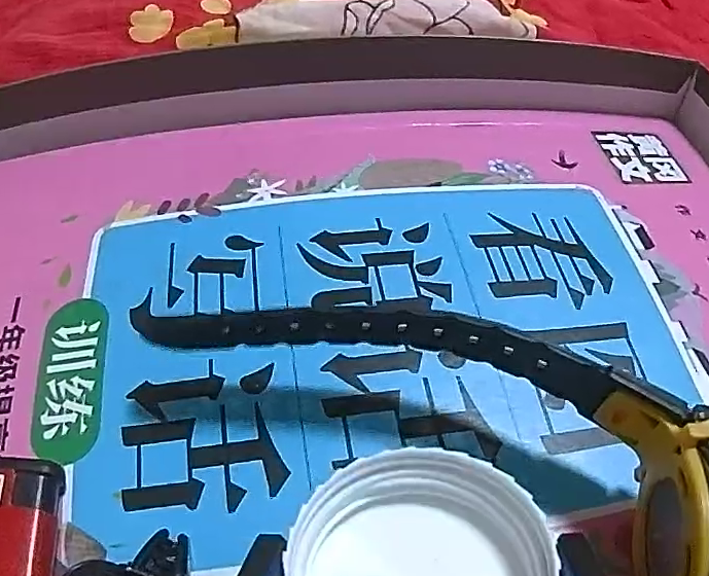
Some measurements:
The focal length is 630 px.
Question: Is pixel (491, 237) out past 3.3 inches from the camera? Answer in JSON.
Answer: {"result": true}

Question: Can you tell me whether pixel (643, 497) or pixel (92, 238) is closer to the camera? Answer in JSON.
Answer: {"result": "pixel (643, 497)"}

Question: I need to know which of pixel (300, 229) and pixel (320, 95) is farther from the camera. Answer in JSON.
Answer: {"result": "pixel (320, 95)"}

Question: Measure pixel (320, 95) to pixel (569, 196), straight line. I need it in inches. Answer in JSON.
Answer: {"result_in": 3.8}

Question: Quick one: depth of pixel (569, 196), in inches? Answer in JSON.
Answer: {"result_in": 8.0}

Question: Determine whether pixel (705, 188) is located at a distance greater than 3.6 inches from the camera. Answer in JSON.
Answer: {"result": true}

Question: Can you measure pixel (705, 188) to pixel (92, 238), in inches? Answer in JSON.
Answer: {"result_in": 8.5}

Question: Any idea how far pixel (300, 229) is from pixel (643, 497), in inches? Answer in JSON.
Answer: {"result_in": 4.8}

